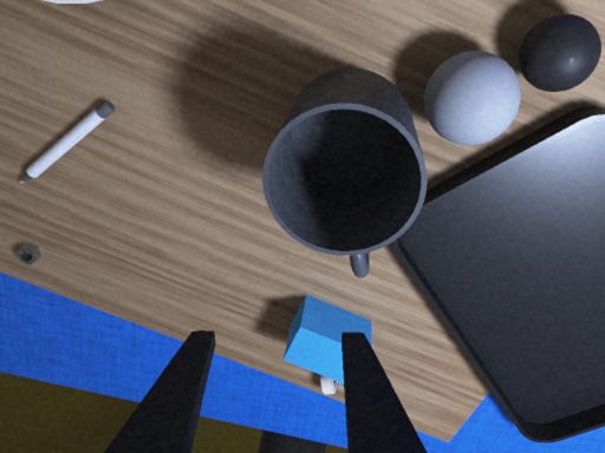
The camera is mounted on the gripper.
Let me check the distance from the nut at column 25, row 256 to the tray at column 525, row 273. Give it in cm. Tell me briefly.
They're about 41.6cm apart.
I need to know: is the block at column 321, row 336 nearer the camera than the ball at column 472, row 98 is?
No
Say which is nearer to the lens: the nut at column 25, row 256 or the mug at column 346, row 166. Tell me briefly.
The mug is in front.
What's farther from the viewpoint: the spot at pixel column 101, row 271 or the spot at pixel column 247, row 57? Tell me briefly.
Looks like the spot at pixel column 101, row 271.
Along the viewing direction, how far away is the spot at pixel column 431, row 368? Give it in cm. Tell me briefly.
Close to 45.2cm.
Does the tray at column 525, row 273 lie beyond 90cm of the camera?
No
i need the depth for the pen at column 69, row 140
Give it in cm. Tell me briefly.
38.1cm or so.
